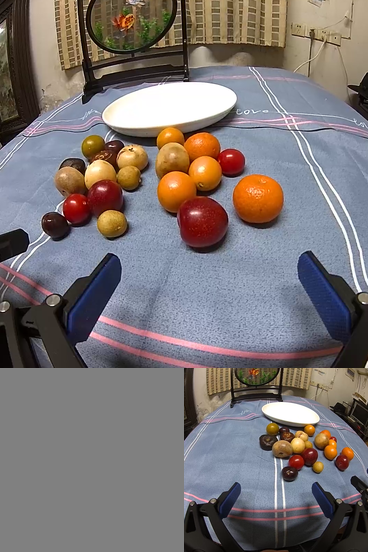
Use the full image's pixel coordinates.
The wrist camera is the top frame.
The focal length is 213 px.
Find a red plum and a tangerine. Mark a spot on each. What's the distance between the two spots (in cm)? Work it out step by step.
Red plum: at (202, 222), depth: about 15.4 cm
Tangerine: at (258, 198), depth: about 17.0 cm
Difference in the image plane: about 4.8 cm
Depth difference = 17.0 - 15.4 = 1.6 cm
Total distance = sqrt(difference in the image plane^2 + depth difference^2) = sqrt(4.8^2 + 1.6^2) = 5.1 cm
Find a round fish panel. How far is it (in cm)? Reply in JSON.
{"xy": [134, 20], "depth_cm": 46.0}
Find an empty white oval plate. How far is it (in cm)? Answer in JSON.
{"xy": [172, 106], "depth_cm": 40.5}
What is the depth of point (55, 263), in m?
0.148
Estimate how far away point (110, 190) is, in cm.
18.7
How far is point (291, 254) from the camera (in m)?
0.161
